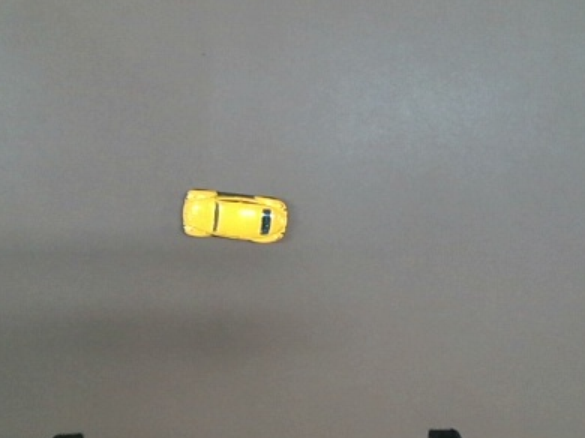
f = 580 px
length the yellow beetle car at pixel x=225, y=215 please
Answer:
4 inches
